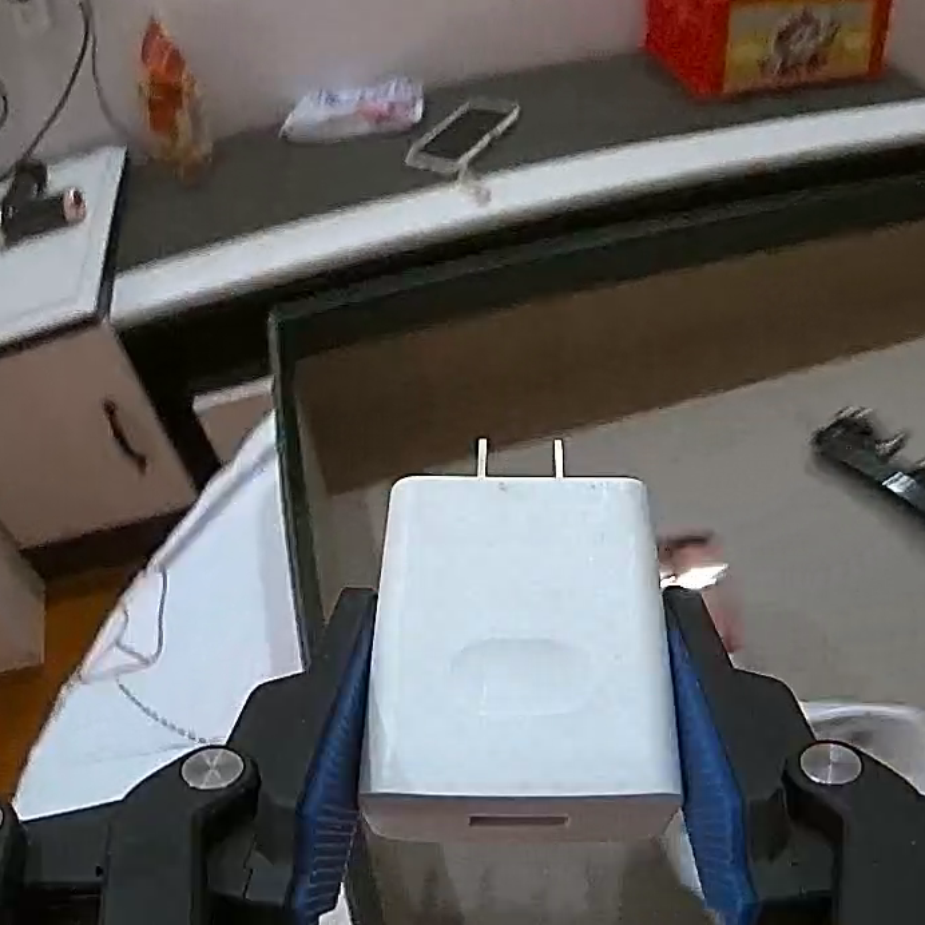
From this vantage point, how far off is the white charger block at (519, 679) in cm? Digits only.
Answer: 9.7
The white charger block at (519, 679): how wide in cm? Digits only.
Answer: 3.8
